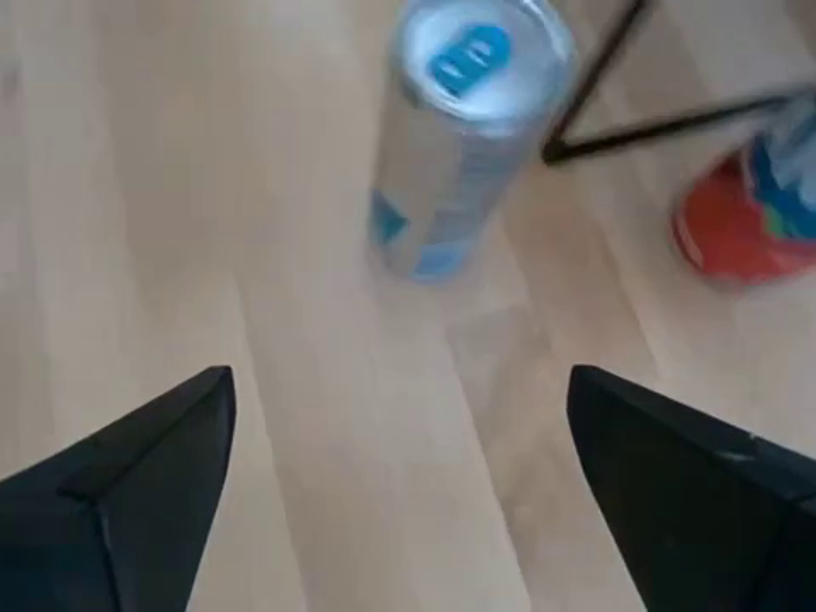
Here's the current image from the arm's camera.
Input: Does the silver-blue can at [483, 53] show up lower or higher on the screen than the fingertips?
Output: higher
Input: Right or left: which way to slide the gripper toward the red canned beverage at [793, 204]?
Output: right
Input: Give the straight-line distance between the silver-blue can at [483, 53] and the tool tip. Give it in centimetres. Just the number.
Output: 10.4
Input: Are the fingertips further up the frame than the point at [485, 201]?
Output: no
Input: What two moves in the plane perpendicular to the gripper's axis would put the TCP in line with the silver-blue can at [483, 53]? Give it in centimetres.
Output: right by 2.6 and up by 6.8
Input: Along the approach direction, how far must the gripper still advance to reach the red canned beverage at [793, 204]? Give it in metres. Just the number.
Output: 0.116
